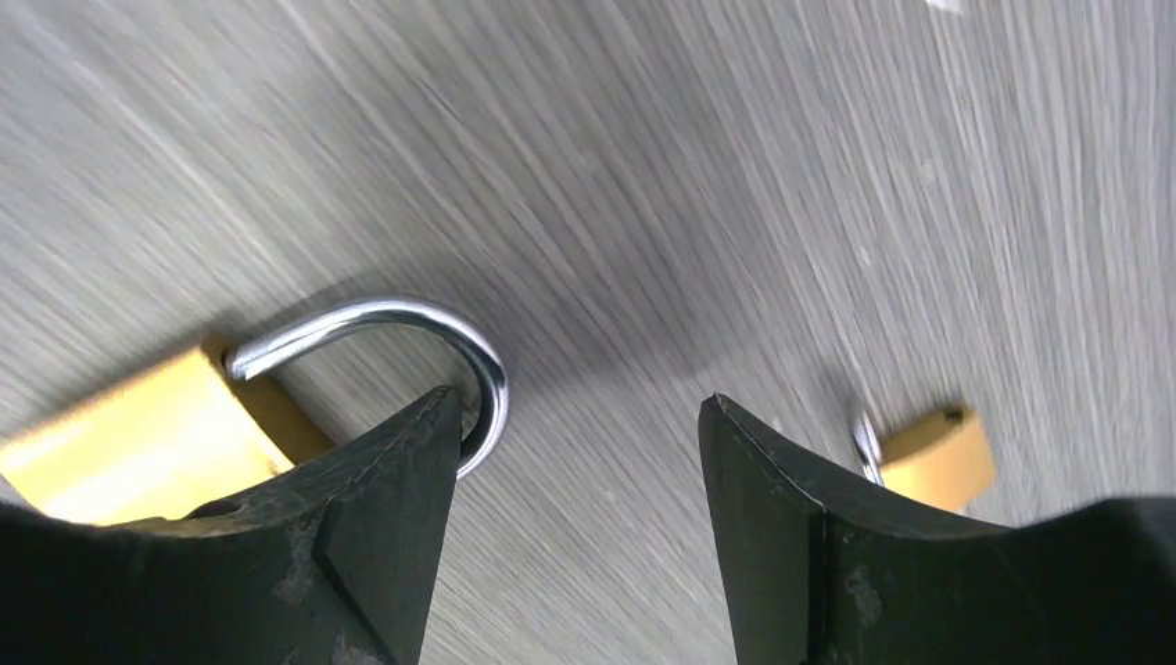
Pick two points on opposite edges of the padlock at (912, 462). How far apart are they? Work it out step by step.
True size ≈ 3.9 cm
Endpoints: (864, 467), (990, 454)
Size in the image = √((990 − 864)² + (467 − 454)²) = 127 px
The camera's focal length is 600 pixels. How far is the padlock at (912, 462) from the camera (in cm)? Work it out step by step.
Depth = focal length × true size ÷ size in the image = 600 × 3.9 ÷ 127 = 18.4 cm
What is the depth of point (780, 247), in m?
0.15
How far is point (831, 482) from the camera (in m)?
0.09
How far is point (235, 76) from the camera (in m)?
0.11
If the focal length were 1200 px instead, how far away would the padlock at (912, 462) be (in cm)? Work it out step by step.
Depth = focal length × true size ÷ size in the image = 1200 × 3.9 ÷ 127 = 36.9 cm
